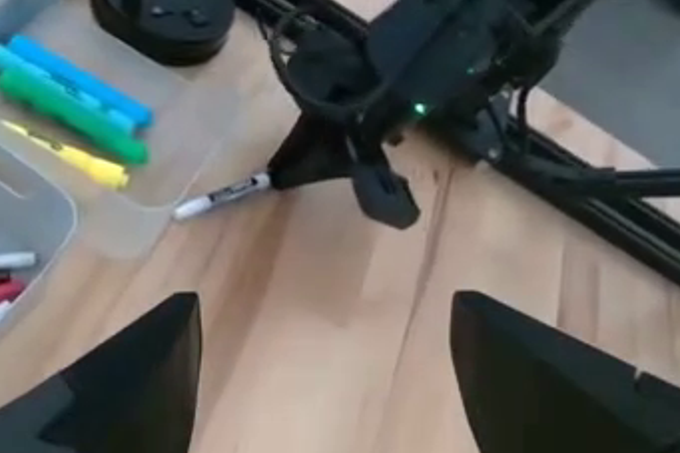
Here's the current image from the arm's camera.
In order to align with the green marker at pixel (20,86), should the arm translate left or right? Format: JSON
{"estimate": "left"}
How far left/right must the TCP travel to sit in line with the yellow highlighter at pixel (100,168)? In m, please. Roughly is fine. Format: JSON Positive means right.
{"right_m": -0.13}
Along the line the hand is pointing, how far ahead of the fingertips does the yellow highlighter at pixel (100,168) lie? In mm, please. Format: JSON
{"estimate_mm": 344}
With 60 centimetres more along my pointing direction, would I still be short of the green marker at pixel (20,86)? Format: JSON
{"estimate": false}
